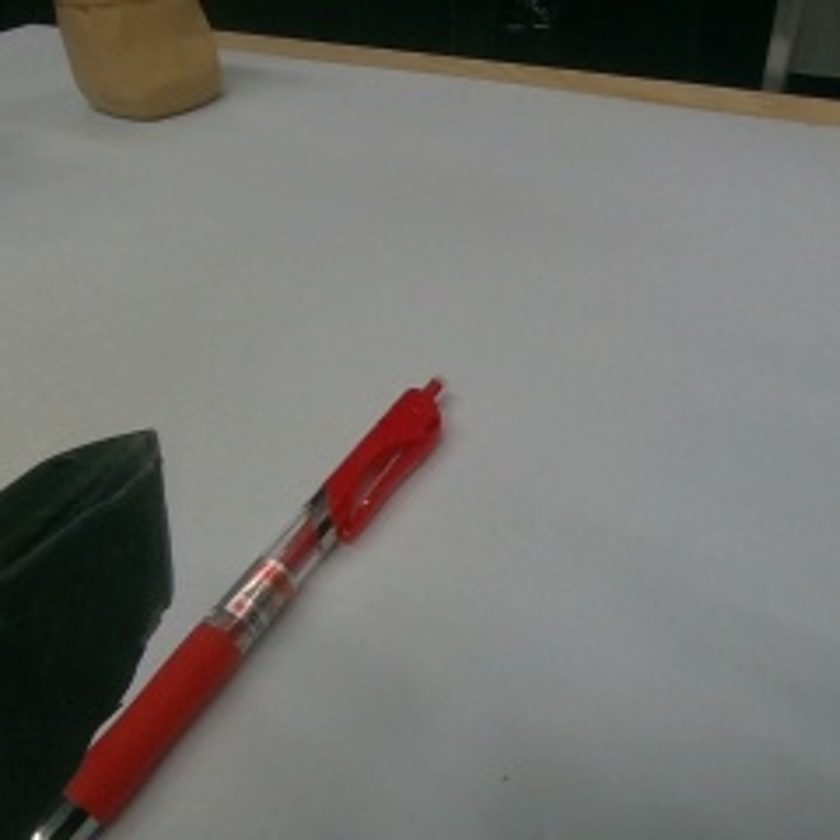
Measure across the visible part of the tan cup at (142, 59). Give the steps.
Actual size ≈ 7.7 cm
Edges: (68, 59), (215, 59)
Size in the image = 215 - 68 = 147 px
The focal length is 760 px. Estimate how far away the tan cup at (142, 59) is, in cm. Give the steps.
Depth = focal length · actual size / size in the image = 760 · 7.7 / 147 = 39.8 cm
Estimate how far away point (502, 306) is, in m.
0.26
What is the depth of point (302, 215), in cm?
32.2
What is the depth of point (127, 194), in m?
0.35
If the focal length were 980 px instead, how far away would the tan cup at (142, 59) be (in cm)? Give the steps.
Depth = focal length · actual size / size in the image = 980 · 7.7 / 147 = 51.3 cm
